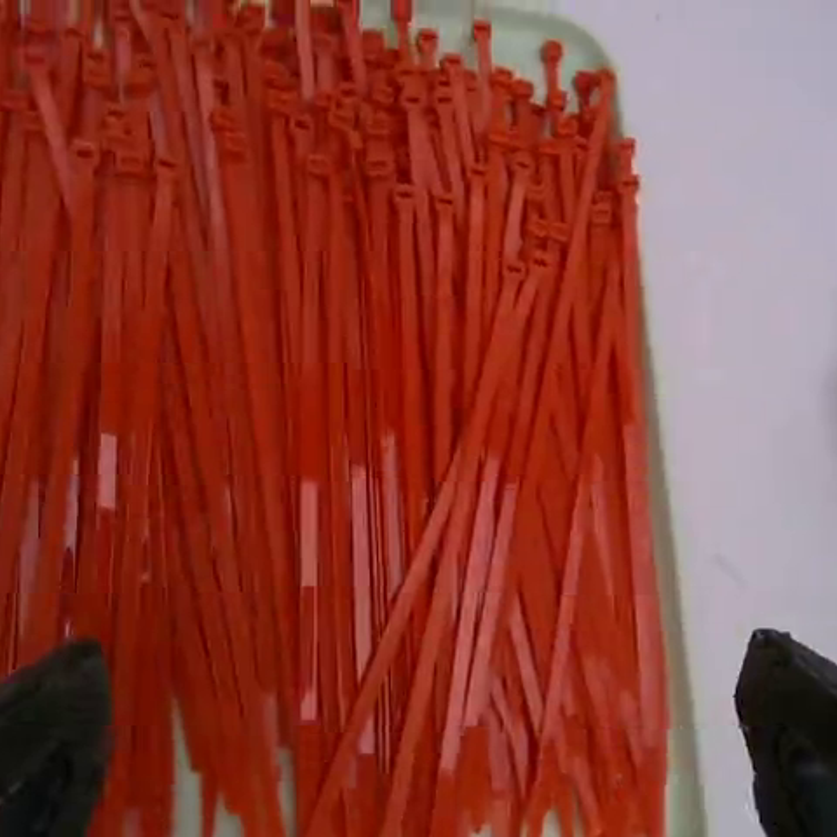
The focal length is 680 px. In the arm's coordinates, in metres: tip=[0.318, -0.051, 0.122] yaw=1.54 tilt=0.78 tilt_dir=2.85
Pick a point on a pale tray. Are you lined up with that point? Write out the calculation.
Pale tray: at (660, 522)
Going straight down, the gripper lands at: (320, 647)
Gap right in the image ≈ 0.139 m
Gap up in the image ≈ 0.048 m
Image right, in the arm's axes = (cos(yaw), sin(yaw)) = (cos(1.54), sin(1.54)) = (0.031, 1.000)
Image up, in the arm's axes = (-sin(yaw), cos(yaw)) = (-1.000, 0.031)
Move = gap right × image right + gap up × image up = 0.139 × (0.031, 1.000) + 0.048 × (-1.000, 0.031) = (-0.044, 0.140) m
New position = tip + move = (0.318, -0.051) + (-0.044, 0.140) = (0.274, 0.089) m
Length of the move = √((-0.044)² + 0.140²) = 0.147 m
Lined up (within 0.02 m)? 0.147 ≥ 0.02, so no
